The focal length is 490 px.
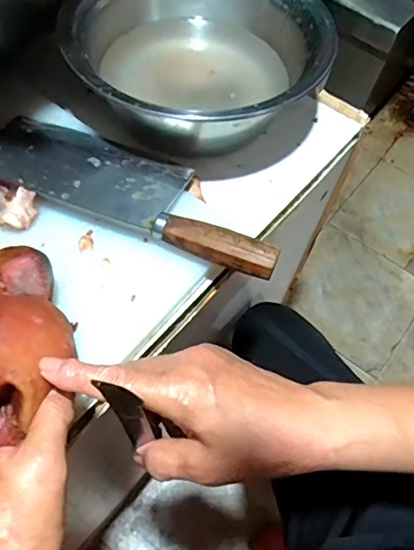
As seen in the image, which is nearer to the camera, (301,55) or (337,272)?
(301,55)

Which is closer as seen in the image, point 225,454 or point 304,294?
point 225,454

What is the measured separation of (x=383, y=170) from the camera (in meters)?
1.397

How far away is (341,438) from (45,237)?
283mm

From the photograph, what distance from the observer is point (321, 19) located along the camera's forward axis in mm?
493

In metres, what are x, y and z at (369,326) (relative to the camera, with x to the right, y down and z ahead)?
(0.381, 0.122, 1.155)

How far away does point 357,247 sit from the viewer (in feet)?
4.111

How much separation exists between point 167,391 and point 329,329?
0.935 metres

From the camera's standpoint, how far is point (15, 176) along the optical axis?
0.424 metres

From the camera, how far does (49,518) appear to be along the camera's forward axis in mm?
246

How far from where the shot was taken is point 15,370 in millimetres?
271

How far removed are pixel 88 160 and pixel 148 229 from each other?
10.2 cm

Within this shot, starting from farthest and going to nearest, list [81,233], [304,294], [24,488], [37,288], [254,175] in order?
[304,294] → [254,175] → [81,233] → [37,288] → [24,488]

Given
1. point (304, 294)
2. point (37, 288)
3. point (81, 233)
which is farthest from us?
point (304, 294)

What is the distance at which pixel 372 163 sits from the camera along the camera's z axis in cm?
139.4

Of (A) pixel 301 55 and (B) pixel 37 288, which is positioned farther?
(A) pixel 301 55

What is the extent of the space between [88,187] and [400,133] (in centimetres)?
135.9

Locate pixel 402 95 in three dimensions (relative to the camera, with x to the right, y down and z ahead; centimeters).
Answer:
(63.8, -58.7, 161.1)

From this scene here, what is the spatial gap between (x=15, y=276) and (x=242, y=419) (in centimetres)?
18.5

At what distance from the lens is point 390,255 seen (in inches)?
49.46

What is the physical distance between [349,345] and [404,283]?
9.20 inches

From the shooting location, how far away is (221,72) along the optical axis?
1.739 feet

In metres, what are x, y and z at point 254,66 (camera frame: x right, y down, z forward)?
(0.052, -0.231, 0.538)
